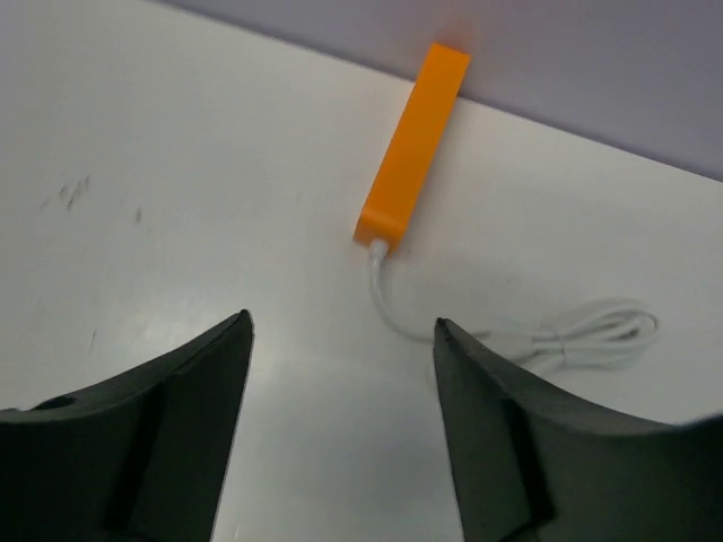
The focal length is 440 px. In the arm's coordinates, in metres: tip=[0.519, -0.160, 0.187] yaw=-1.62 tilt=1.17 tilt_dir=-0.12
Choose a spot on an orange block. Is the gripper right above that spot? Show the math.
Orange block: at (390, 203)
Spot straight below the gripper: (309, 364)
Error right in the picture ≈ 0.046 m
Error up in the picture ≈ 0.103 m
Picture right, in the arm's axes = (cos(yaw), sin(yaw)) = (cos(-1.62), sin(-1.62)) = (-0.049, -0.999)
Picture up, in the arm's axes = (-sin(yaw), cos(yaw)) = (0.999, -0.049)
Move = error right × picture right + error up × picture up = 0.046 × (-0.049, -0.999) + 0.103 × (0.999, -0.049) = (0.101, -0.051) m
Target = tip + move = (0.519, -0.160) + (0.101, -0.051) = (0.620, -0.211) m
Distance to move = √(0.101² + (-0.051)²) = 0.113 m
Lined up (within 0.02 m)? 0.113 ≥ 0.02, so no
